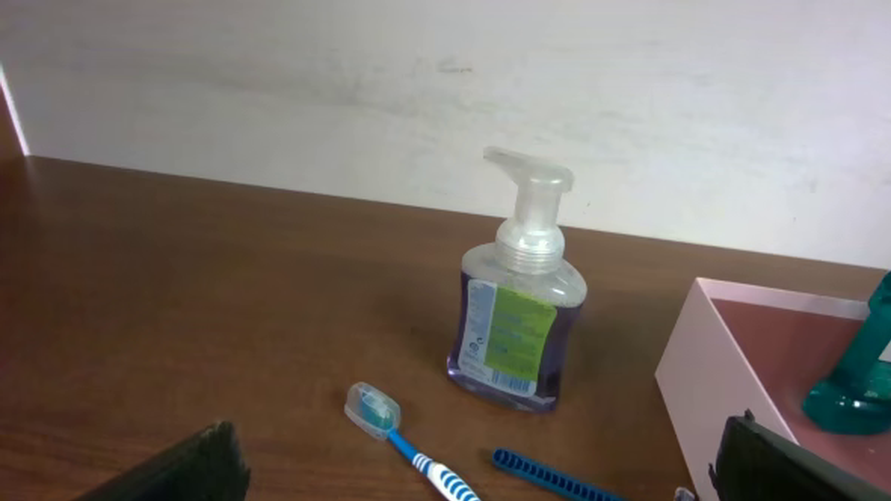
From the camera's view, can you rule out the blue-and-white toothbrush near x=373, y=414 being to the right of the bottle near x=524, y=288? -> Yes
If the blue-and-white toothbrush near x=373, y=414 slid steadily leftward across the picture while the bottle near x=524, y=288 stayed put, would their side-to-side gap shrink at first? -> No
Compared with the bottle near x=524, y=288, does the blue-and-white toothbrush near x=373, y=414 have more room between it and the photo's bottom edge? -> No
